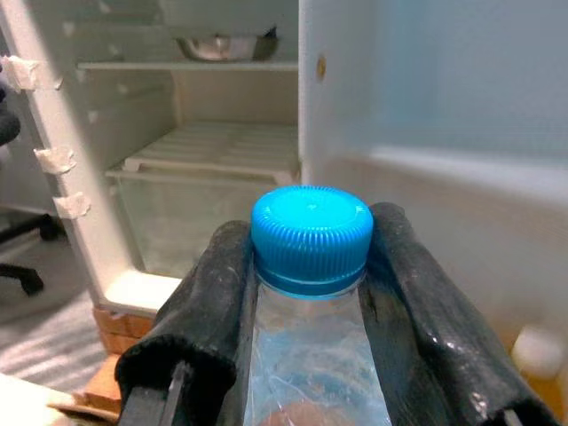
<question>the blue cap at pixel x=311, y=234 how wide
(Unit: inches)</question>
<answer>1.1 inches</answer>
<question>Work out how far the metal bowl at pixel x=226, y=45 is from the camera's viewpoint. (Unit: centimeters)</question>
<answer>46.8 centimeters</answer>
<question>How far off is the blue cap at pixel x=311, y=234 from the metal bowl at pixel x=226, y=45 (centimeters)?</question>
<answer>45.8 centimeters</answer>
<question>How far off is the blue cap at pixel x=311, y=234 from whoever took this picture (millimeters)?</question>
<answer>74 millimeters</answer>
